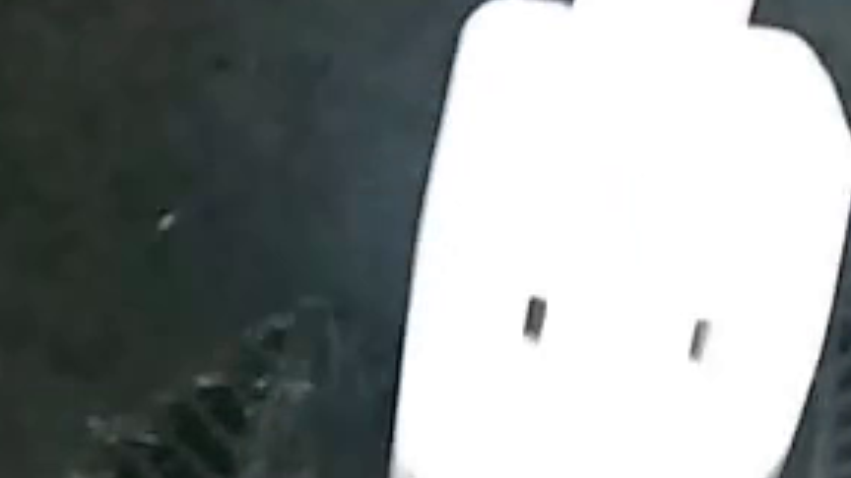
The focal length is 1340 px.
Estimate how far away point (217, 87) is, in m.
0.111
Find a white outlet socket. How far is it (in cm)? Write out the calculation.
Position in the image: (616, 284)
Endpoints: (401, 380), (784, 456)
Span in the image = √((784 − 401)² + (456 − 380)²) = 390 px
Actual span ≈ 3.0 cm
Distance = focal length × actual span / span in the image = 1340 × 3.0 / 390 = 10.3 cm
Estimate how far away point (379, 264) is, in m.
0.118
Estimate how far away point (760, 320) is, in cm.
9.9
